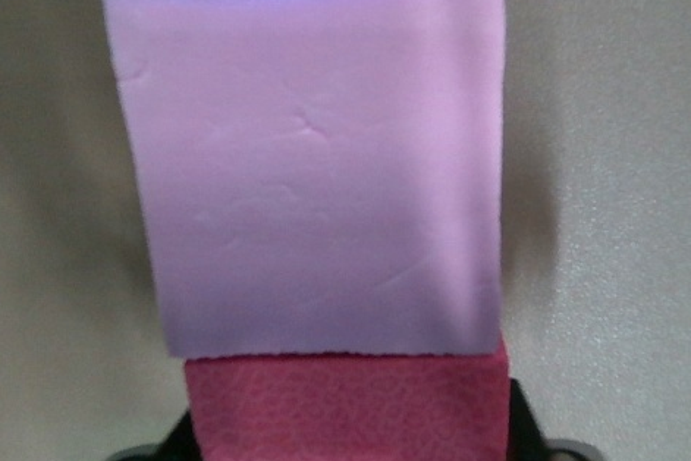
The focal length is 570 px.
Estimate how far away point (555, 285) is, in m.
0.159
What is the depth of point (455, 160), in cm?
8.9
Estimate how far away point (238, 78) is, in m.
0.087
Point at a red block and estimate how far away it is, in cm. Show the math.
Position in the image: (354, 452)
Opposite edges: (203, 456), (508, 440)
Span in pixels = sqrt((508 - 203)^2 + (456 - 440)^2) = 305 px
Actual span: about 5.8 cm
Depth = focal length * actual span / span in pixels = 570 * 5.8 / 305 = 10.8 cm
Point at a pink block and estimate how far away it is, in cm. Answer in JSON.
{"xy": [319, 166], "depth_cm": 9.1}
